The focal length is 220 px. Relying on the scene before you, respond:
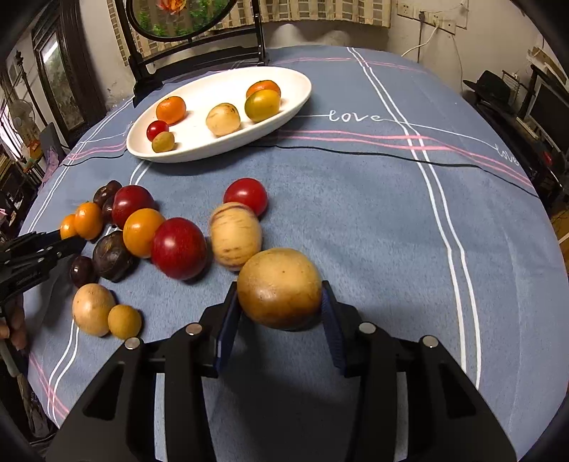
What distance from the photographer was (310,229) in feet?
0.490

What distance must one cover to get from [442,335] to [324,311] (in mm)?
82

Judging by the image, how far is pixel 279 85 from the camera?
10.67 inches

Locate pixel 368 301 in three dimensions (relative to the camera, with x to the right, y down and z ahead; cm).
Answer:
(5.2, 4.1, 11.8)

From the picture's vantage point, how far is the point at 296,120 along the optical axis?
231 mm

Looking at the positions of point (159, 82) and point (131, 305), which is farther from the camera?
point (159, 82)

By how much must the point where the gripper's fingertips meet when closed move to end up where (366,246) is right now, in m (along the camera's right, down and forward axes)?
(0.055, -0.027, 0.009)

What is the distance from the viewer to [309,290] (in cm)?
10.0

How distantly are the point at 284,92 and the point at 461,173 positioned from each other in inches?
9.64

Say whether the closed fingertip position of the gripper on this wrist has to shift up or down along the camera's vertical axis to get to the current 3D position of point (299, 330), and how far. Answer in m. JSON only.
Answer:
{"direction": "down", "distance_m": 0.019}

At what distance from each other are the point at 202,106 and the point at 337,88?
0.686 ft

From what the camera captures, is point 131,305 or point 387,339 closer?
point 387,339

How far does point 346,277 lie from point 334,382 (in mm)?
64

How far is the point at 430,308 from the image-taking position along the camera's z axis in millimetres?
109

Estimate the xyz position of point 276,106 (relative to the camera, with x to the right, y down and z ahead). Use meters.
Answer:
(-0.006, -0.134, 0.207)

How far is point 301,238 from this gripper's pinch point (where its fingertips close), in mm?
38

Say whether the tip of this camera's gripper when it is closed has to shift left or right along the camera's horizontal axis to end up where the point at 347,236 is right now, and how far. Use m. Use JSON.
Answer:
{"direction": "right", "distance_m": 0.043}

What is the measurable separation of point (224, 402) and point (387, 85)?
43.7 cm

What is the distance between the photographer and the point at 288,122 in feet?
0.758

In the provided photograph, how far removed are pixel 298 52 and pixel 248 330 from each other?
0.619m

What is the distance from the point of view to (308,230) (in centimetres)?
14.9

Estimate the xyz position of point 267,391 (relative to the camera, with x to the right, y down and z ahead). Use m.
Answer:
(-0.008, 0.087, 0.096)

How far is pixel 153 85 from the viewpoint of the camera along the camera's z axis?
1.400 ft

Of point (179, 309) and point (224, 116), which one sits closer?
point (179, 309)

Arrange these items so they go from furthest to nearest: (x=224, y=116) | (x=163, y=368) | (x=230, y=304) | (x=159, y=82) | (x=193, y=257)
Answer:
(x=159, y=82), (x=224, y=116), (x=193, y=257), (x=230, y=304), (x=163, y=368)

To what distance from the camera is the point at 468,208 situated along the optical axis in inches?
5.58

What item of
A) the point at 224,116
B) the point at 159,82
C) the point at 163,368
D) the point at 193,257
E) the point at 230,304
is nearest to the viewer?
the point at 163,368
